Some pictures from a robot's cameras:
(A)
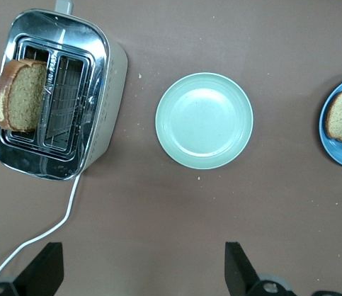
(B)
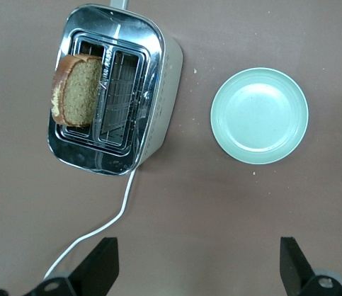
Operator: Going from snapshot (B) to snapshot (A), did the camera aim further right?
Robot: yes
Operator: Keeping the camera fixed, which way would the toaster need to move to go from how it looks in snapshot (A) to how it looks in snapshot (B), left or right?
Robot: right
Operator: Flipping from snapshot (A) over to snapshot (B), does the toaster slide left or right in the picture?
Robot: right
